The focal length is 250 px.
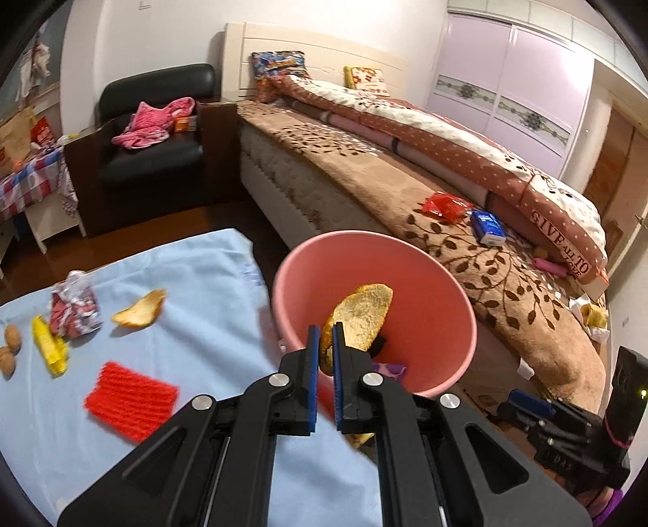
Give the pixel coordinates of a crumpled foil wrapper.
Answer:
(75, 306)

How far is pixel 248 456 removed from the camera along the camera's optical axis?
0.043 m

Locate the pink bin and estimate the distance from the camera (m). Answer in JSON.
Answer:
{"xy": [454, 292], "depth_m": 0.286}

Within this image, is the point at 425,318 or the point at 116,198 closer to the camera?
the point at 425,318

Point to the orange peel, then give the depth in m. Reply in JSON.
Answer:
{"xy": [361, 314], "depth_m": 0.144}

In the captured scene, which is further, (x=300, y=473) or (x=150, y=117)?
(x=150, y=117)

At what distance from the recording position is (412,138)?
2.014ft

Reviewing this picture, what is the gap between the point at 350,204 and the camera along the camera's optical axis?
0.562 meters

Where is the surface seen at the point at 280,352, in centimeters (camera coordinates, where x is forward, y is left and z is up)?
(22.1, 4.2, -8.0)

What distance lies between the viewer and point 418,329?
0.343 metres

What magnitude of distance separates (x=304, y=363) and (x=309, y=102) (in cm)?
122.1

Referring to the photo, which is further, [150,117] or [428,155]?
[150,117]

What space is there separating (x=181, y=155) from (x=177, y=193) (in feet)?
0.654

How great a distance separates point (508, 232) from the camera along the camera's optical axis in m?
0.460

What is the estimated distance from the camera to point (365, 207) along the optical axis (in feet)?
1.676

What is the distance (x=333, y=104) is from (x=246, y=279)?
90.4cm

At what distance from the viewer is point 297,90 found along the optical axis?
103.8cm

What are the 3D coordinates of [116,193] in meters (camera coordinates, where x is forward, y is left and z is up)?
(0.852, 1.013, 0.356)

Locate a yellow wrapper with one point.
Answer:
(51, 351)

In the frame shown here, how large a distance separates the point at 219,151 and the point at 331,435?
4.126 ft

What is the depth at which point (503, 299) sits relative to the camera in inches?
12.64
